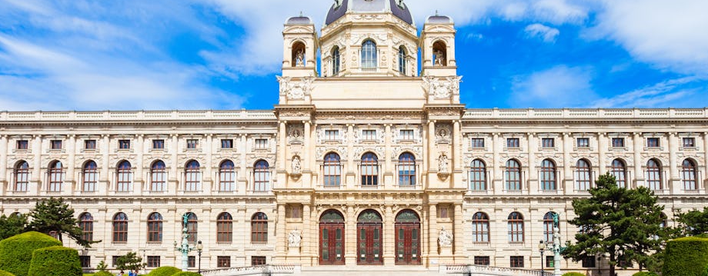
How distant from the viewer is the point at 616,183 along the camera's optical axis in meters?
59.9

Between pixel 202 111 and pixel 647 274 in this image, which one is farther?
pixel 202 111

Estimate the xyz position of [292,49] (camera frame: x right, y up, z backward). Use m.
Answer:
(-5.95, 8.51, -68.51)

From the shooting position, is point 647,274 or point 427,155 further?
point 427,155

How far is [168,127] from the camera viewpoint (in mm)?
67186

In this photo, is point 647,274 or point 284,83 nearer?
point 647,274

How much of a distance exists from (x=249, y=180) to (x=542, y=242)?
2961 cm

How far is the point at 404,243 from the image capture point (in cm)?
6180

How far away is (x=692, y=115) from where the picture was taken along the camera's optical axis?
2564 inches

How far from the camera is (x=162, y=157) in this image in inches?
2633

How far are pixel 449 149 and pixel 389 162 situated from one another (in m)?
5.34

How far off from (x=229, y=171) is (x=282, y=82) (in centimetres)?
1005

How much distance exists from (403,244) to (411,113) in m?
11.6

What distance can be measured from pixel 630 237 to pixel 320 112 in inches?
1093

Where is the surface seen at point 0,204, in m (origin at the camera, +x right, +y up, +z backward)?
(-32.54, -6.09, -66.19)

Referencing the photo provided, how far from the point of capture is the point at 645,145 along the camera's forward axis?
65.1 metres

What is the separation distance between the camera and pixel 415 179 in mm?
62873

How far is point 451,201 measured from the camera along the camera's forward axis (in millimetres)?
60252

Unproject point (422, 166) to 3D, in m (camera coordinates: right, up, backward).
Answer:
(6.09, -2.51, -62.73)

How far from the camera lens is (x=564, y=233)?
208 feet

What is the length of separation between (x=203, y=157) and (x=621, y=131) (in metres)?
38.9
